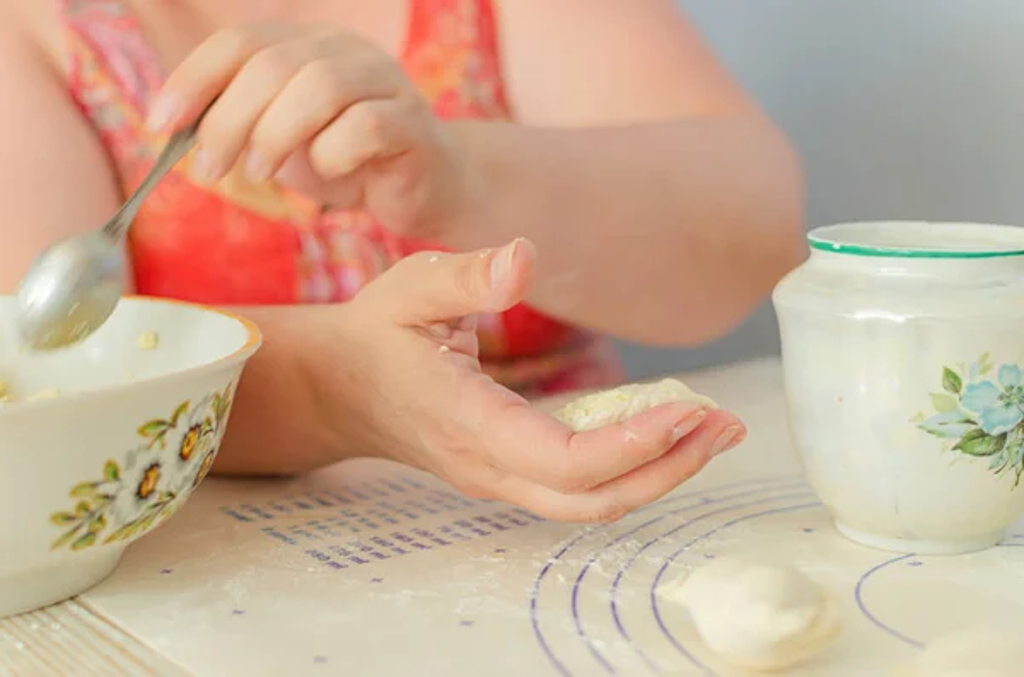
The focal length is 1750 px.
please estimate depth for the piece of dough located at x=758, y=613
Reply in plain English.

The depth is 0.540 m.

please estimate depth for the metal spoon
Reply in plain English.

The depth is 0.664 m.

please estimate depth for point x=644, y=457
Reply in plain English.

The depth is 0.606 m.

